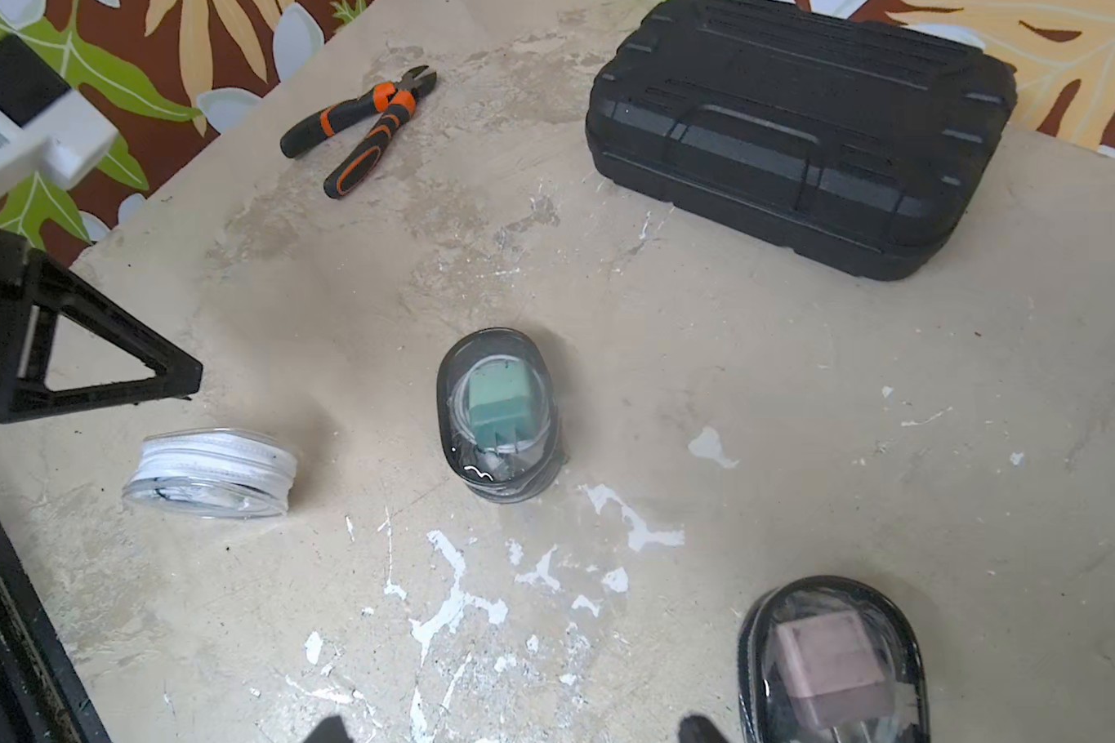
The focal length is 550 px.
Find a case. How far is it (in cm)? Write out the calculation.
Pixel: (805, 126)
Opposite edges: (619, 47), (976, 185)
Apparent span = sqrt((976 - 619)**2 + (185 - 47)**2) = 383 px
True span ~ 24.2 cm
Depth = focal length * true span / apparent span = 550 * 24.2 / 383 = 34.8 cm
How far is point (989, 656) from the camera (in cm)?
27.7
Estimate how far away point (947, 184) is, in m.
0.308
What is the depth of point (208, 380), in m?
0.442
